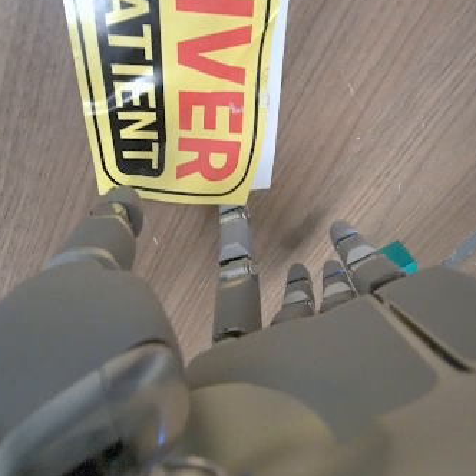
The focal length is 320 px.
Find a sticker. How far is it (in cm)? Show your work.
Position in the image: (177, 49)
Opposite edges: (81, 91), (278, 91)
Size in the image = 278 − 81 = 197 px
Actual size ≈ 10.8 cm
Distance from the camera = focal length × actual size / size in the image = 320 × 10.8 / 197 = 17.5 cm
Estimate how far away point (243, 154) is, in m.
0.177
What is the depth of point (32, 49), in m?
0.157
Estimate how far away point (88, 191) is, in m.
0.200
